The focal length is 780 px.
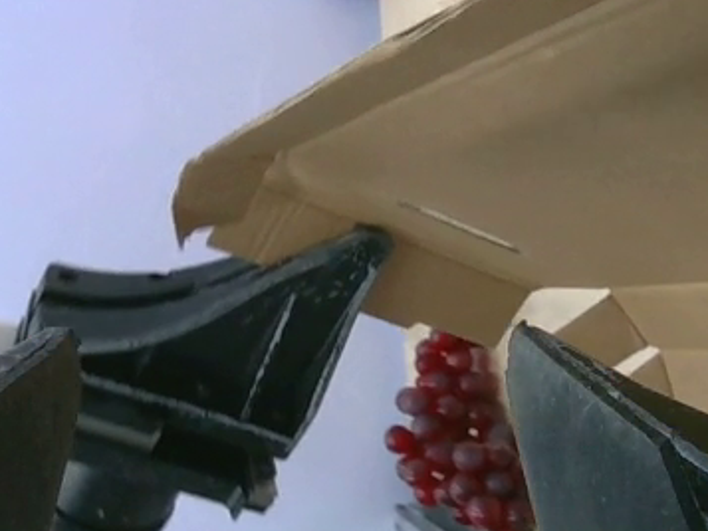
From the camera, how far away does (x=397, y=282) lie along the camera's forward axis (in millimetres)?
287

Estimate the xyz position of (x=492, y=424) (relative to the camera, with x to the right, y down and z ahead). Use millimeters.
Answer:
(95, 110, 547)

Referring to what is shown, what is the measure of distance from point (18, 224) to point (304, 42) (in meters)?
0.314

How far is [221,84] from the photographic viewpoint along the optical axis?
71.8cm

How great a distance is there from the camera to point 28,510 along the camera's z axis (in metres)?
0.119

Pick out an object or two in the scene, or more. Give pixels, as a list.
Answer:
- raised cardboard (639,102)

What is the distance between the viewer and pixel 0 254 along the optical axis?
656 mm

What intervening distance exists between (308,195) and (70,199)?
48.4 centimetres

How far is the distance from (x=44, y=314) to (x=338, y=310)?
9.9cm

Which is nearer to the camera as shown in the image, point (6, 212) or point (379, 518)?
point (6, 212)

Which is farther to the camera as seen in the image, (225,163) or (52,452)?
(225,163)

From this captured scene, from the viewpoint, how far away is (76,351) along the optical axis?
0.145 m

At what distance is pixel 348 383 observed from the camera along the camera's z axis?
2.442ft

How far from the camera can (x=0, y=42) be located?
0.659 meters

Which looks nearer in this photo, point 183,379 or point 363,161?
point 363,161

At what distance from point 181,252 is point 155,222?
36mm

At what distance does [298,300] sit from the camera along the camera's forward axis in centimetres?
26.7

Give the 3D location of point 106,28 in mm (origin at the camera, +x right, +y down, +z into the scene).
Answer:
(-225, -215, 687)
